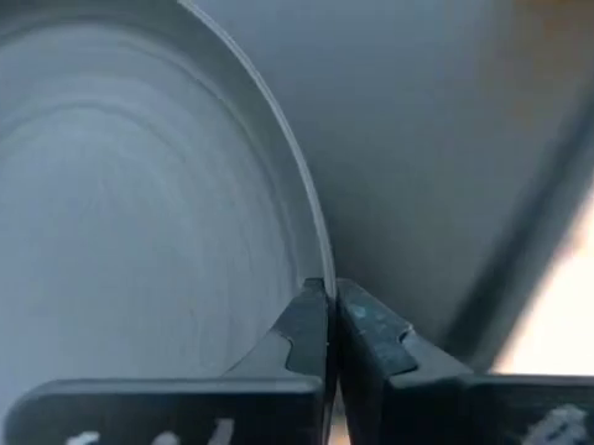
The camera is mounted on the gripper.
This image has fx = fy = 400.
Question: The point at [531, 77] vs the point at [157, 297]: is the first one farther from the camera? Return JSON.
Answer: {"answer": true}

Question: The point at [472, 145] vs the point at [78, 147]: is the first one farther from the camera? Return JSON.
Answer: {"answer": true}

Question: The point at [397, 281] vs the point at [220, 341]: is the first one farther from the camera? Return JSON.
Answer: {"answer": true}

